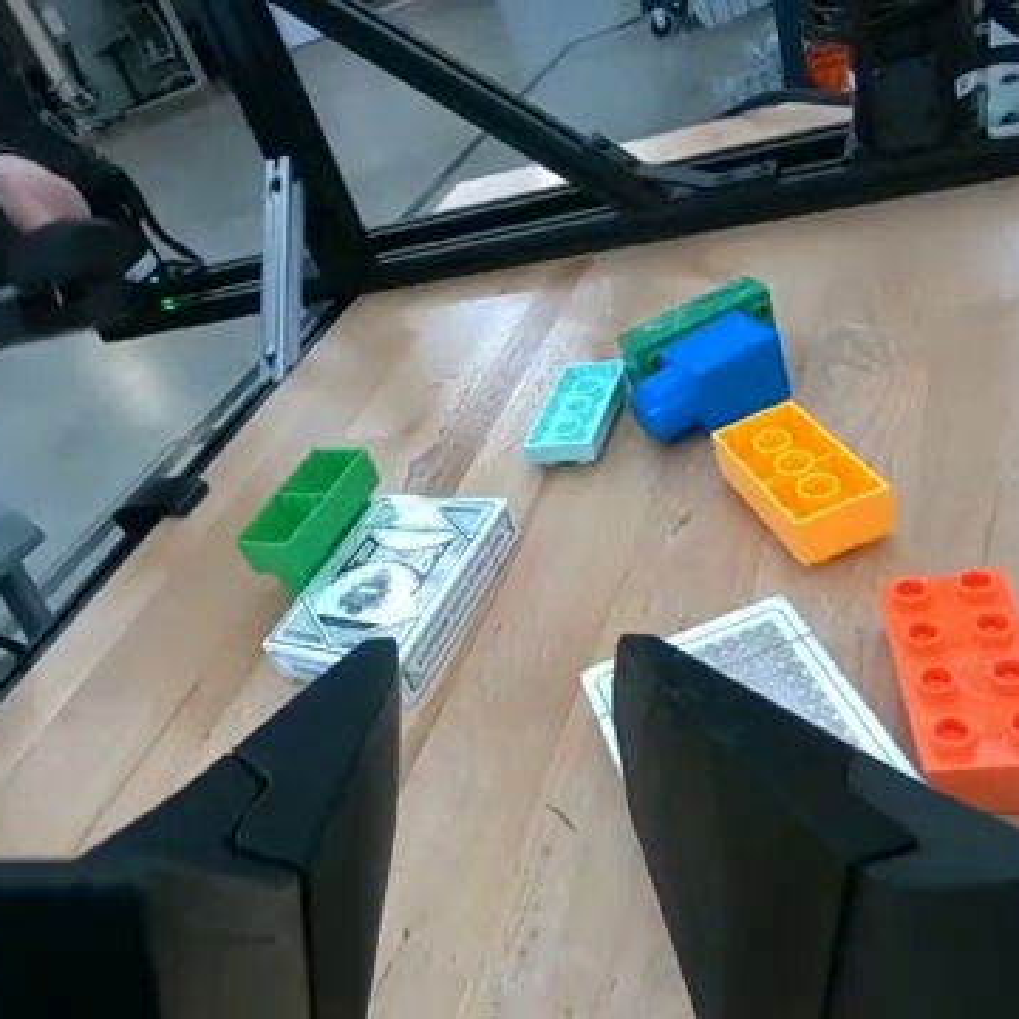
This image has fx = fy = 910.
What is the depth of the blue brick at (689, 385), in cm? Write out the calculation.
True span ≈ 6.1 cm
Opposite edges: (633, 410), (778, 347)
Apparent span = sqrt((778 - 633)^2 + (410 - 347)^2) = 158 px
Depth = focal length * true span / apparent span = 910 * 6.1 / 158 = 35.1 cm
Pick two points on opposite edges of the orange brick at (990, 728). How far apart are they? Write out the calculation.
True span ≈ 6.4 cm
Opposite edges: (949, 579), (1013, 811)
Apparent span = sqrt((1013 - 949)^2 + (811 - 579)^2) = 241 px
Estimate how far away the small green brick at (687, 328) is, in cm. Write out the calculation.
True span ≈ 6.7 cm
Opposite edges: (623, 356), (769, 294)
Apparent span = sqrt((769 - 623)^2 + (356 - 294)^2) = 159 px
Depth = focal length * true span / apparent span = 910 * 6.7 / 159 = 38.3 cm
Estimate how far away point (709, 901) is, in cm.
7.8
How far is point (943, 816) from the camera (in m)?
0.062
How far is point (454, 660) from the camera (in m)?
0.332
